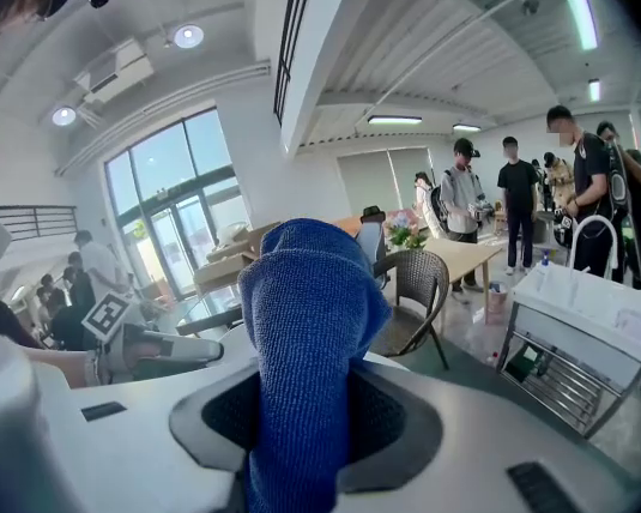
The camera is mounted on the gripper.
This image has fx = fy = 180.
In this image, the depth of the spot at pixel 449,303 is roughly 181.1 cm.
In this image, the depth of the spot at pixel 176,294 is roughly 378.7 cm.
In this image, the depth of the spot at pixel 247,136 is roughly 356.1 cm.
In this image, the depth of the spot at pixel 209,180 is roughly 368.1 cm.
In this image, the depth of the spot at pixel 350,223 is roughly 440.7 cm.
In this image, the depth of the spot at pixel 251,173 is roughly 375.2 cm.
